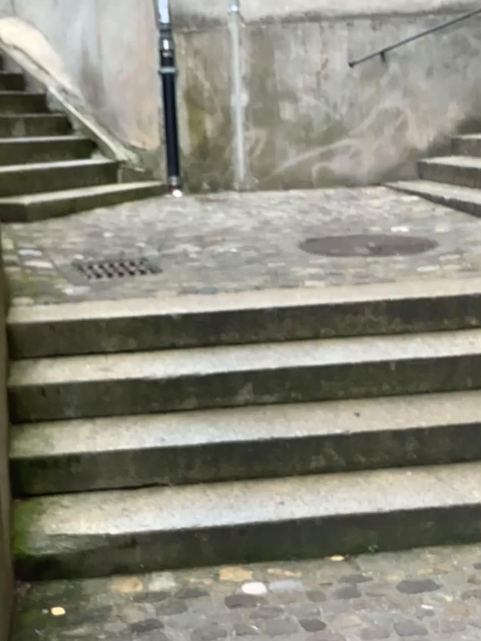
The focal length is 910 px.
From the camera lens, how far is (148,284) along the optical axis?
3978 mm

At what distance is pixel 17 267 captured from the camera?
14.1 feet

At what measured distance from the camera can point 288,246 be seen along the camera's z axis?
454cm

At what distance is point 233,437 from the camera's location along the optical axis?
123 inches

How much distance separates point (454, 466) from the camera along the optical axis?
10.1 ft

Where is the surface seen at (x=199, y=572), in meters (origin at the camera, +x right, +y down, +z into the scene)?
(-0.12, 0.76, 2.72)

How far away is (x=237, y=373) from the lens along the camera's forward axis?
3371 mm

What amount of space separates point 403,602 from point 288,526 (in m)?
0.45

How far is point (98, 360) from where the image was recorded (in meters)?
3.37

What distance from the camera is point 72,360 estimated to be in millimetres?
3372

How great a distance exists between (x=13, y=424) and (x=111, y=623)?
3.07ft

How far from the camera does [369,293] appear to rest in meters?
3.76

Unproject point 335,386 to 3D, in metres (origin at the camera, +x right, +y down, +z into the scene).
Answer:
(0.35, 0.24, 3.36)

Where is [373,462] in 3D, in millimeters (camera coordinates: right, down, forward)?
(449, 480, 3075)
